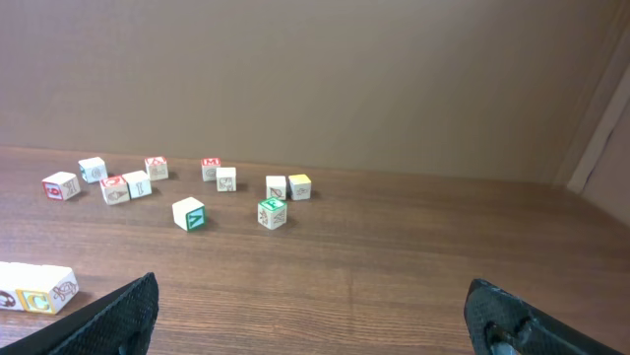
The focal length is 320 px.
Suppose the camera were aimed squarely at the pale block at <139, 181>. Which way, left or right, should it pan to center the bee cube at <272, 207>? right
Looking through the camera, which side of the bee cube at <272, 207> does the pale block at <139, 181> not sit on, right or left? right
